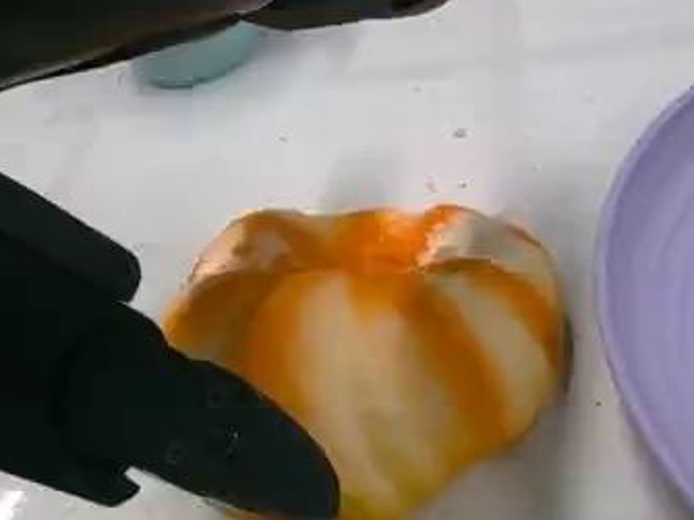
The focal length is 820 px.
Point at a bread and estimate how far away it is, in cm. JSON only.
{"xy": [376, 357], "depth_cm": 17.8}
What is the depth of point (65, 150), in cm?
35.2
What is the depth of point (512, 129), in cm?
28.2
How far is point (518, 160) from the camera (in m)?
0.270
